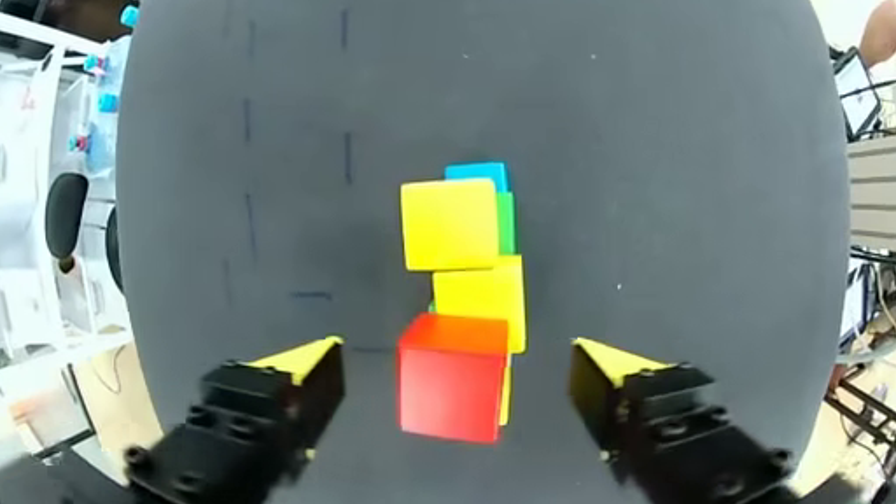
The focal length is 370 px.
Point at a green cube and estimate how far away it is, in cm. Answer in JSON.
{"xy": [510, 247], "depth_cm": 15.3}
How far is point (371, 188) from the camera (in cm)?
22.0
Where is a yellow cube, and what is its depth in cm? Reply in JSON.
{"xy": [450, 217], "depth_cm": 12.2}
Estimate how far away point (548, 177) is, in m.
0.203
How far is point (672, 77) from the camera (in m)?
0.189
